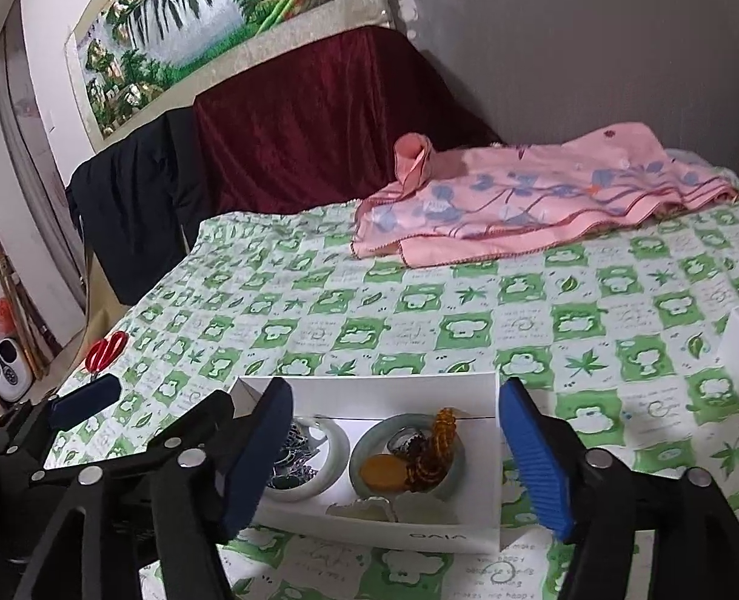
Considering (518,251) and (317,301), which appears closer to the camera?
(518,251)

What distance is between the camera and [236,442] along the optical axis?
9.0 cm

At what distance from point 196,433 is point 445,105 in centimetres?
68.2

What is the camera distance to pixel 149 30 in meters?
0.690

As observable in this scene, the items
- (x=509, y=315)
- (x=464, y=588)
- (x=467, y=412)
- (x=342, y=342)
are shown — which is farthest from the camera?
(x=342, y=342)

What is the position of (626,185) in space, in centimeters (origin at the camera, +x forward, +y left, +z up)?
(36.5, -31.6, 14.2)

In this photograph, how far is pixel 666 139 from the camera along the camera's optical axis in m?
0.515

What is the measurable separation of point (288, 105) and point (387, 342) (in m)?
0.463

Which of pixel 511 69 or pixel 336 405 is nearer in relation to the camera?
pixel 336 405

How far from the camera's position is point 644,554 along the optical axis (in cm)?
11.4

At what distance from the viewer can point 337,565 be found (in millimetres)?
170

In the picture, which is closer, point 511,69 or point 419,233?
point 419,233

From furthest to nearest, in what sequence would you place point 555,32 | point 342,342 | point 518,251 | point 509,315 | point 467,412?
point 555,32, point 518,251, point 342,342, point 509,315, point 467,412

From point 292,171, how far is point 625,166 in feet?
1.860

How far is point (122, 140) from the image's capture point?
81.3 cm

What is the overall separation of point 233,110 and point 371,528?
689mm

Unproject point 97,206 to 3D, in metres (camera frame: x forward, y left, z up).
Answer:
(0.839, 0.788, 0.259)

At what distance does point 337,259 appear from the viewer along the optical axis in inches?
18.21

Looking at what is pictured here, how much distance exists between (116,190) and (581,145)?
1127 millimetres

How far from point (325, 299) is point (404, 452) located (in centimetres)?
22.3

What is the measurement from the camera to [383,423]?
23.4cm

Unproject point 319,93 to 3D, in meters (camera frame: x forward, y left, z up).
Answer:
(0.528, 0.084, 0.329)

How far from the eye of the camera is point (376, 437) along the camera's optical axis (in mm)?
229
